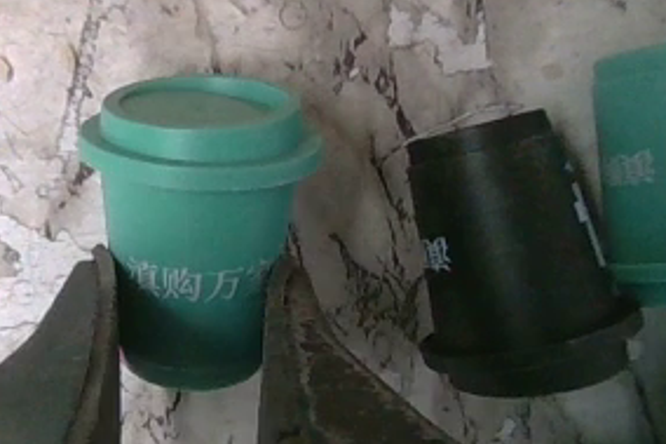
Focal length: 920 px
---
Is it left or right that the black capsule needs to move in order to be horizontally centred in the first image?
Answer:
left
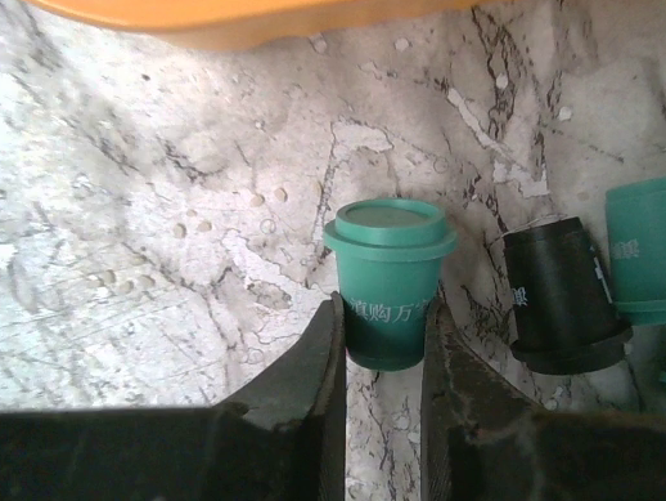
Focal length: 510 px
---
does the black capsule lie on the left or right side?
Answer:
right
